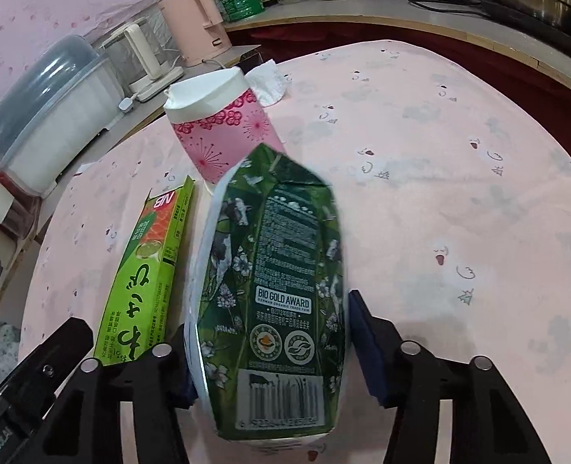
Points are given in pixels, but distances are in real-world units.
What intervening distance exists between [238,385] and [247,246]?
46mm

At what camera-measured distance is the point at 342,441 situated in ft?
0.285

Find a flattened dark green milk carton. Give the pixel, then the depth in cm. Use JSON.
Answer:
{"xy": [277, 288], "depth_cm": 9.0}

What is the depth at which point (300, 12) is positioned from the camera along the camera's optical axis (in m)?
0.442

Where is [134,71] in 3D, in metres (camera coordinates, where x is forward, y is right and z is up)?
(0.514, -0.404, 0.429)

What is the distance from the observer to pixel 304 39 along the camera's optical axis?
48.9 cm

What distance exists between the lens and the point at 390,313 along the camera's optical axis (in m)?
0.114

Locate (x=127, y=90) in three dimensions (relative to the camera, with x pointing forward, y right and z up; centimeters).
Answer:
(53.1, -42.6, 38.2)

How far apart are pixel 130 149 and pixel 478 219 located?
41.4 cm

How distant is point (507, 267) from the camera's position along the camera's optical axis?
10.1 cm

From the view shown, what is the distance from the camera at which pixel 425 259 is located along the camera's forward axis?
122mm

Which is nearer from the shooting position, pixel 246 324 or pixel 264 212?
pixel 246 324

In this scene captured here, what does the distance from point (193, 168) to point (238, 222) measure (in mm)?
165

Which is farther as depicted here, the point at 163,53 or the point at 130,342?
the point at 163,53

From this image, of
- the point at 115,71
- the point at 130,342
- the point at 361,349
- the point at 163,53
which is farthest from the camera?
the point at 163,53

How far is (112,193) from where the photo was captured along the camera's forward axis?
268 millimetres

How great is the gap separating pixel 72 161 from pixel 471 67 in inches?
35.67

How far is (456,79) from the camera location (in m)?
0.196
